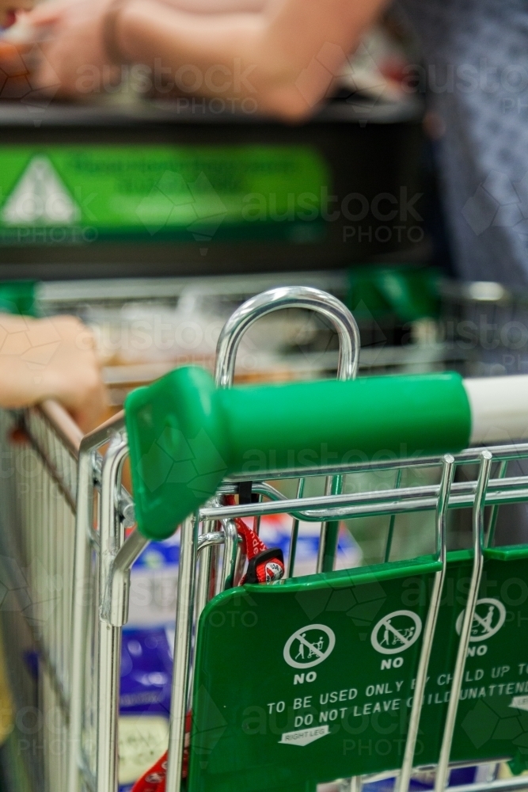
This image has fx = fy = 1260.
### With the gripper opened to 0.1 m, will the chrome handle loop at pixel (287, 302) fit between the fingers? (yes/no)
yes

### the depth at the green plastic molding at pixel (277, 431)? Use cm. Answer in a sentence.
The green plastic molding at pixel (277, 431) lies at roughly 52.0 cm from the camera.

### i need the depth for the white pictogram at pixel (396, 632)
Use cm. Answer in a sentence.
The distance between the lens and the white pictogram at pixel (396, 632) is 63.8 cm.

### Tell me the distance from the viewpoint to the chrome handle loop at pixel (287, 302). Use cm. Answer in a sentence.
From where the picture was taken, the chrome handle loop at pixel (287, 302) is about 61.4 cm away.

